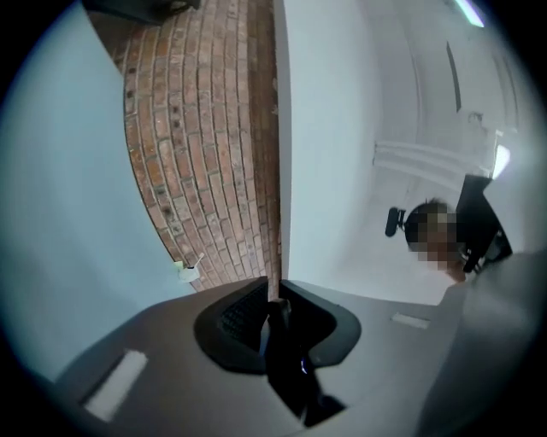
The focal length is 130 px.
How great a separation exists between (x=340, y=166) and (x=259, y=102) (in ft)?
2.32

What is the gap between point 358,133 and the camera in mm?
892

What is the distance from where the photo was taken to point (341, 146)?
80.1 cm

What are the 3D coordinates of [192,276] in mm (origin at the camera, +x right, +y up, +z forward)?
(-413, -310, 565)

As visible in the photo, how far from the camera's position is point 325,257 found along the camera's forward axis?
137.6cm

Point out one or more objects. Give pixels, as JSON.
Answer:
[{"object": "thin dark slab", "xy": [285, 358]}]

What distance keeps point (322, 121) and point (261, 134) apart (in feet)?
1.18

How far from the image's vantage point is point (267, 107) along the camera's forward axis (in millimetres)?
549

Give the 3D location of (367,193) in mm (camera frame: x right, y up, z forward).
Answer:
(1291, 324, 1536)

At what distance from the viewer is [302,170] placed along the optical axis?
0.66 m

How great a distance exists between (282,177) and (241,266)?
0.67 metres

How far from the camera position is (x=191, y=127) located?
1.345ft

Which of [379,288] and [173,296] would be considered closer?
[173,296]

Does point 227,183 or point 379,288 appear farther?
point 379,288

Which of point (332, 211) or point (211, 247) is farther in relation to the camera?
point (332, 211)

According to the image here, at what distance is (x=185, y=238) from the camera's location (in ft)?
1.88

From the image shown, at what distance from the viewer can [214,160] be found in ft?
1.73

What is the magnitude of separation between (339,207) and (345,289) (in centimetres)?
143.6
